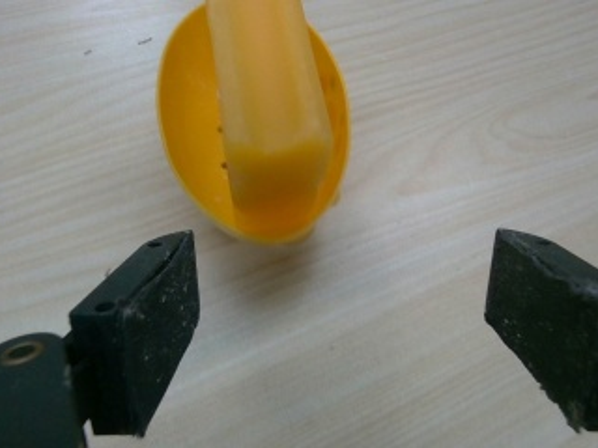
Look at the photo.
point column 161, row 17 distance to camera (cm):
26
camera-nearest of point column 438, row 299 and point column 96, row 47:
point column 438, row 299
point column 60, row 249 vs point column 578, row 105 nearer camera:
point column 60, row 249
